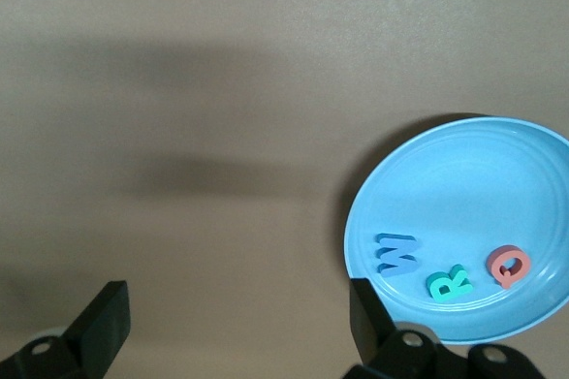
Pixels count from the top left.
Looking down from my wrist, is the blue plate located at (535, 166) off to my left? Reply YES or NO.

NO

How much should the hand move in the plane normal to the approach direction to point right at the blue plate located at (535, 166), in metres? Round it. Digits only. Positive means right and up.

[0.22, 0.03]

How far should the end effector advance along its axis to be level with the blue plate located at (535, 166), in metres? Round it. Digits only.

0.13

